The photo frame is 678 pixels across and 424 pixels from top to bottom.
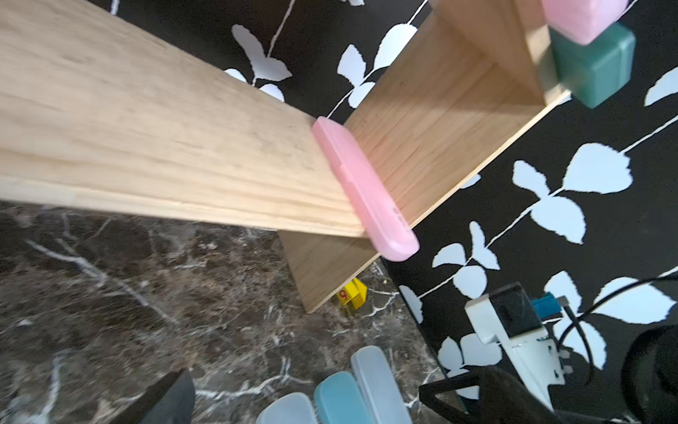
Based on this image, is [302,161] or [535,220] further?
[535,220]

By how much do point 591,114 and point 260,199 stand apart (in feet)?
2.296

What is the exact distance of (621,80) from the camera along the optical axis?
22.0 cm

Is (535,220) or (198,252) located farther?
(535,220)

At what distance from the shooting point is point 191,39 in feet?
1.367

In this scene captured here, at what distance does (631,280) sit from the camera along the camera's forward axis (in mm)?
521

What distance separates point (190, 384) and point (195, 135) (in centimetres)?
19.1

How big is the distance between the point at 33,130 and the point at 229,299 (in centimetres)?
30.0

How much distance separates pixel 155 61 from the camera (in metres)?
0.257

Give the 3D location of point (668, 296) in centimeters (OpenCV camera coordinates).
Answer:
(57.4, 13.8, 49.0)

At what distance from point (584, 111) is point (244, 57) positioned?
2.204ft

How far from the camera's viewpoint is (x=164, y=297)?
0.351 m

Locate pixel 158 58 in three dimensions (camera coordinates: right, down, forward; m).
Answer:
(-0.162, -0.128, 0.262)

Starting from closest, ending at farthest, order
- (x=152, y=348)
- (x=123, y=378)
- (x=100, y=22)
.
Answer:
1. (x=100, y=22)
2. (x=123, y=378)
3. (x=152, y=348)

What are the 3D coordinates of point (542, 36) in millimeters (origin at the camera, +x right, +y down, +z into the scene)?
(144, -116, 206)

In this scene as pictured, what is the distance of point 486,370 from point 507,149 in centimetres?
71.1

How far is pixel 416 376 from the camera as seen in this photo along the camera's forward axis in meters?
0.567

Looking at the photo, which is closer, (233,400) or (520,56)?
(520,56)

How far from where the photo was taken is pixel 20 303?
266 millimetres

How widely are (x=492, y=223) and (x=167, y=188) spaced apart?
0.696 m

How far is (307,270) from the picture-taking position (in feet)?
1.619

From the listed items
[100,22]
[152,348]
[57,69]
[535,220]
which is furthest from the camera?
[535,220]

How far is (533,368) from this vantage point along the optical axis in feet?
0.681
